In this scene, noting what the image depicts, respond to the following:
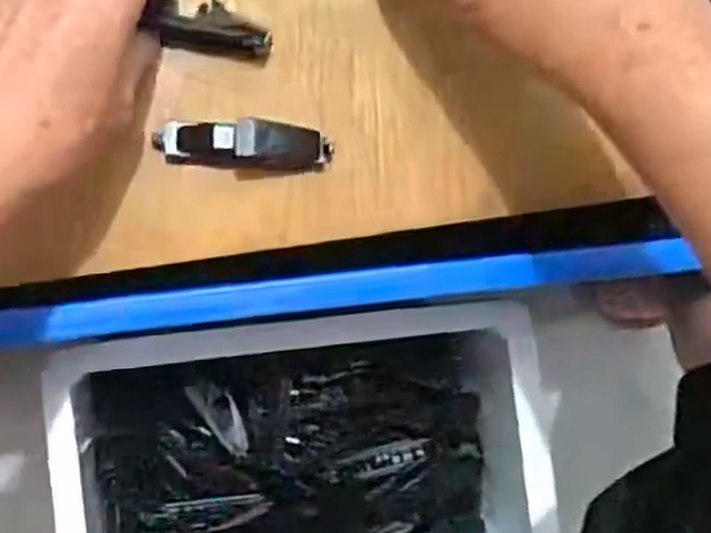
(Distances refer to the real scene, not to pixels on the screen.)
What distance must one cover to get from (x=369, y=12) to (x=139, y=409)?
0.900ft

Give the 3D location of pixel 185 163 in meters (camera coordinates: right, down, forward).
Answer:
(-0.082, -0.050, 0.381)

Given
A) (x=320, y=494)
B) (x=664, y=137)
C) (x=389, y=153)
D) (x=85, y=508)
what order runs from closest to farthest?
(x=664, y=137), (x=389, y=153), (x=85, y=508), (x=320, y=494)

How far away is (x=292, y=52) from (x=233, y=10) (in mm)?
35

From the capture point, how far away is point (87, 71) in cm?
29.8

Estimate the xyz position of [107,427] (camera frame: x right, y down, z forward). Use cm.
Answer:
(-15.3, 10.0, 48.3)

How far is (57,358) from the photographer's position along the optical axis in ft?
1.556

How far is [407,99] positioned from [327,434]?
0.763ft

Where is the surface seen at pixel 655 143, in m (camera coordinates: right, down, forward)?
(0.103, -0.043, 0.298)

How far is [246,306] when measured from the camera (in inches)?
16.79

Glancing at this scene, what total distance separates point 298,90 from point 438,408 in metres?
0.247

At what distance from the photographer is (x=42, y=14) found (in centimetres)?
28.9

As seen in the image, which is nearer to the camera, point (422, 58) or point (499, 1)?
point (499, 1)

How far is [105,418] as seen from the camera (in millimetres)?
483

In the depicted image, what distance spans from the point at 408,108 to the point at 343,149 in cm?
3.8

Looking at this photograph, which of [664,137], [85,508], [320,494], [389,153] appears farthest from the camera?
[320,494]

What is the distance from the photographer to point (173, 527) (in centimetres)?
48.9

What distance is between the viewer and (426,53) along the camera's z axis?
1.306 feet

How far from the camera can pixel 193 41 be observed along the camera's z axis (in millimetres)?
377

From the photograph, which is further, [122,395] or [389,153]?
[122,395]

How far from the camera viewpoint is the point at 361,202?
396mm

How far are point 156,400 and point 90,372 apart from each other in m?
0.046

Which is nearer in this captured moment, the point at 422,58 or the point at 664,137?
the point at 664,137
